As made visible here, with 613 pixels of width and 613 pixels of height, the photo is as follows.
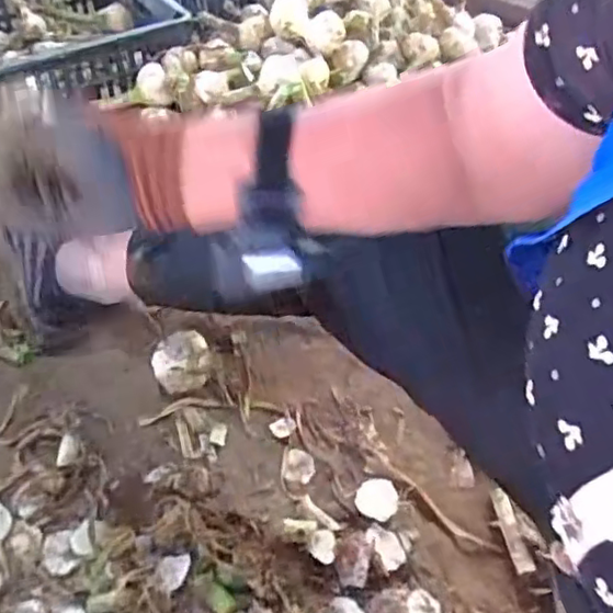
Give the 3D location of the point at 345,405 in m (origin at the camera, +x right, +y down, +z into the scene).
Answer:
(0.041, 0.101, 0.712)

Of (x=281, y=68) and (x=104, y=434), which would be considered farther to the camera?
(x=281, y=68)

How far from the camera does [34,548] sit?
0.59 m

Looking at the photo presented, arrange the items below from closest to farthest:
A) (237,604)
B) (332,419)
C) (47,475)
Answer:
1. (237,604)
2. (47,475)
3. (332,419)

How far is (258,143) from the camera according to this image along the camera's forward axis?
1.204 feet

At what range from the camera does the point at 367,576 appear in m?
0.58

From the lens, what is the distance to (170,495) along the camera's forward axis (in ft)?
2.07

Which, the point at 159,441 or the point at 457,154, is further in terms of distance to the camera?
the point at 159,441

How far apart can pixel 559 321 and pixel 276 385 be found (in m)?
0.50

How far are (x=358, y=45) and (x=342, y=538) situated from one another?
2.003 ft

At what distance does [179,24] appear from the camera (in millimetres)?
835

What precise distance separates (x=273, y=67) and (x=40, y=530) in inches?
21.84

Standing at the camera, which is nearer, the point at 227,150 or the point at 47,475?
the point at 227,150

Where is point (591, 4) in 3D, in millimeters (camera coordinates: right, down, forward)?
(108, -114, 239)

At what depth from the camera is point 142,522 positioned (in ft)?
2.01

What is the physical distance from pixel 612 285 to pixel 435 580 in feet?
1.42

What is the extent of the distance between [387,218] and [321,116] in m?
0.07

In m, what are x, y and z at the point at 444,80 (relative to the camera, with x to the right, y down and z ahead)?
(0.077, -0.127, 0.357)

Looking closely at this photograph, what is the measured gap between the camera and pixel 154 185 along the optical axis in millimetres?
368

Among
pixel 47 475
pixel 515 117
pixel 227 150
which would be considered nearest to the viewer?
pixel 515 117

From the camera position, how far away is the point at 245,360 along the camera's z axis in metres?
0.73

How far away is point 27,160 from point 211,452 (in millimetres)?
364

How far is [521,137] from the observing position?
0.33 m
